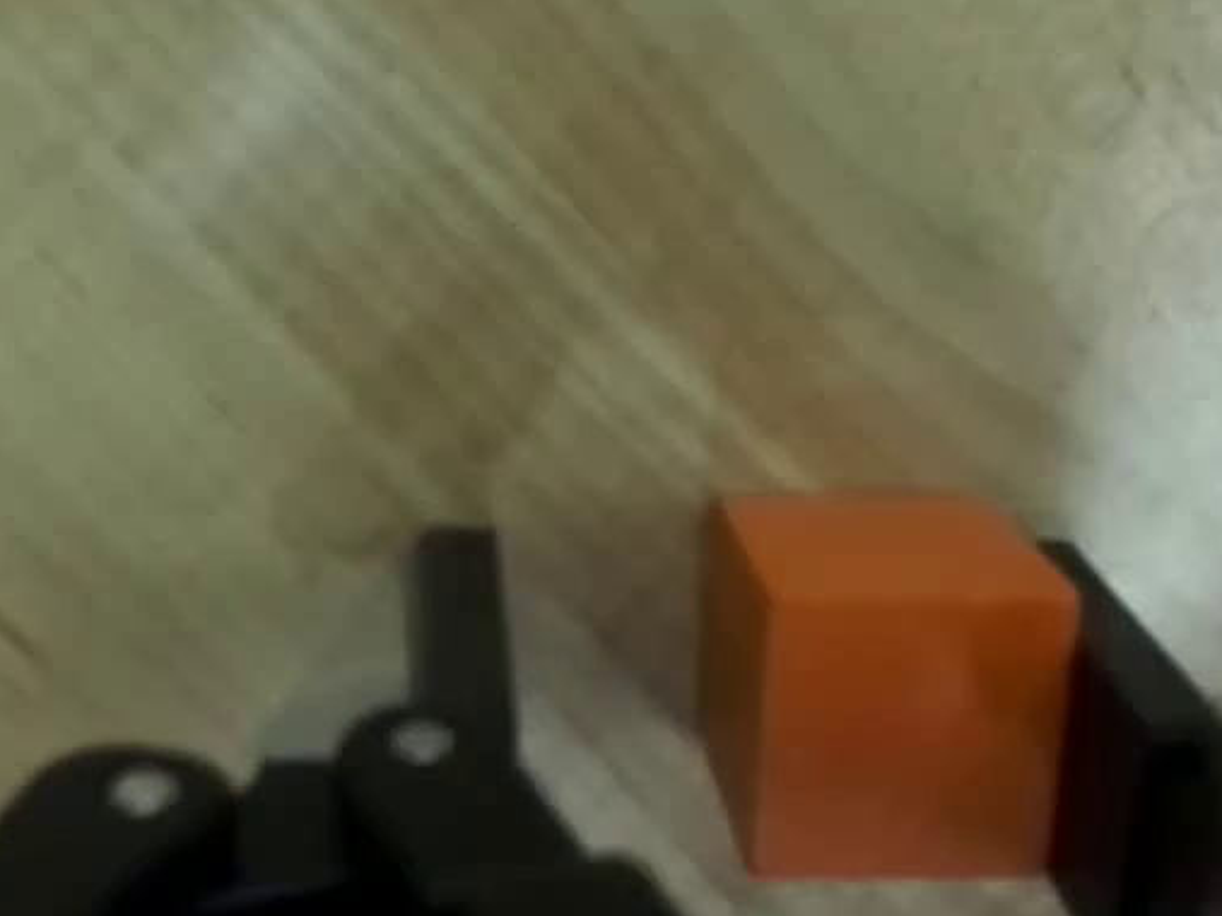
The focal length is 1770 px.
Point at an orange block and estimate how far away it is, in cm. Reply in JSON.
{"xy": [893, 611], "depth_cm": 14.2}
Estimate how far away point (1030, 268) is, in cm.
16.1
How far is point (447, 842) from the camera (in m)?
0.112
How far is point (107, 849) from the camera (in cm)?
10.9
